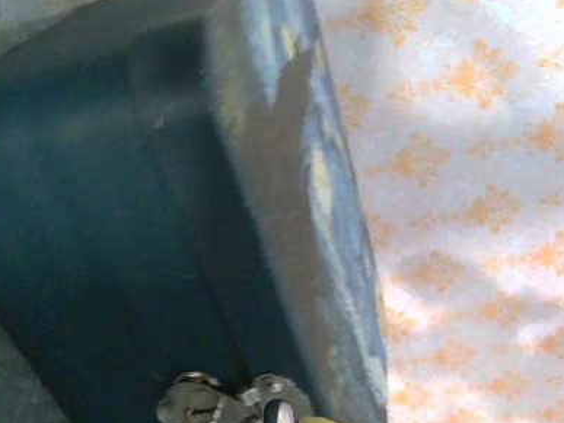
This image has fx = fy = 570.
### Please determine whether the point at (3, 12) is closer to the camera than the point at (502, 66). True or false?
true

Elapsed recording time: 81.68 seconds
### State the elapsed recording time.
The elapsed recording time is 81.68 seconds.

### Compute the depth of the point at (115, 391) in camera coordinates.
That's 14.3 cm.

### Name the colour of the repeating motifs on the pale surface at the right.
The motifs are orange.

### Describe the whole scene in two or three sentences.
A dark teal surface fills much of the left side, bordered by a worn-looking strip mottled in grey, blue and pale yellow. To the right is a pale surface with a repeating orange floral pattern. Some shiny metal parts show at the bottom edge.

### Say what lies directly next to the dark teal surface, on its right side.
A mottled grey and blue strip.

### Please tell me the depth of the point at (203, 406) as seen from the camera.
Close to 13.5 cm.

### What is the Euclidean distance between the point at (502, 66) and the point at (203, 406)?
My estimate is 42.9 cm.

